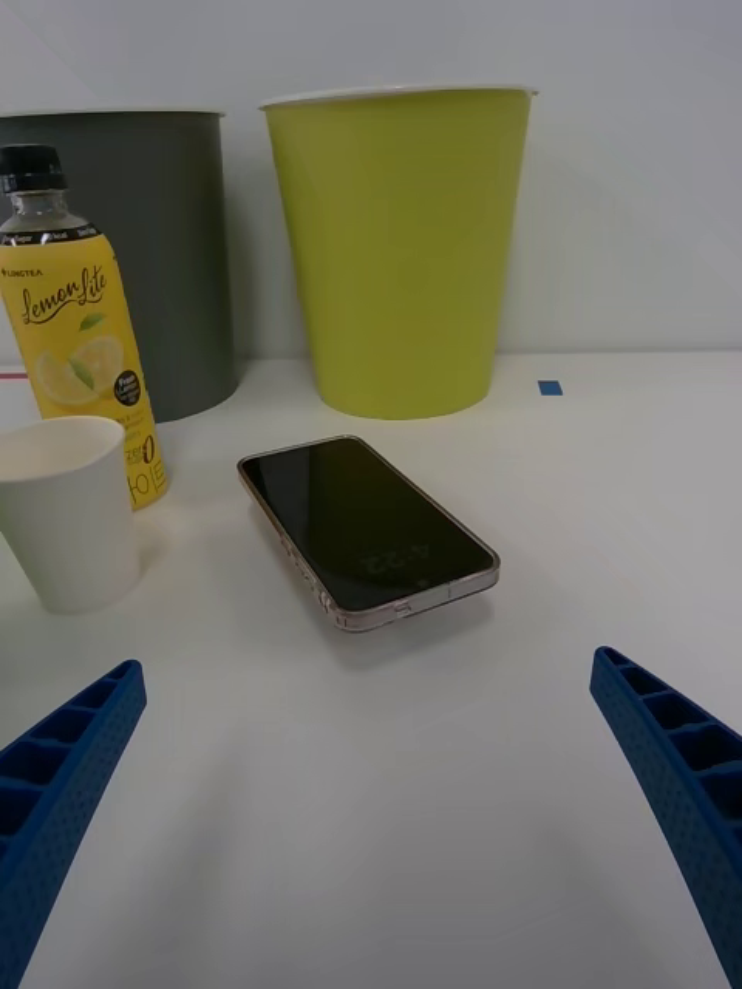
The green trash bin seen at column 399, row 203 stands 22.4 centimeters high.
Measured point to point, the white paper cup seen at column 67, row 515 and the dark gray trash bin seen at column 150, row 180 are 28.2 centimeters apart.
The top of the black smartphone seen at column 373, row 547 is 4.0 centimeters above the tabletop.
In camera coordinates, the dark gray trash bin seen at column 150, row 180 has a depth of 42.7 centimeters.
